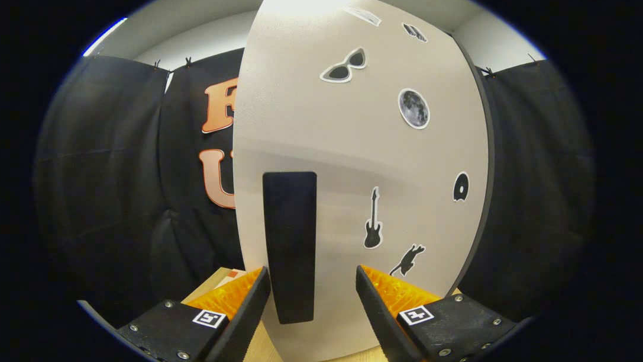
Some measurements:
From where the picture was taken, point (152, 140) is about 689 millimeters away.
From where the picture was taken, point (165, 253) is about 662 millimeters away.
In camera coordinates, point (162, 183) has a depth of 725 millimeters.
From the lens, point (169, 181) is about 732 millimeters away.
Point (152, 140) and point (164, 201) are 377 millimeters apart.
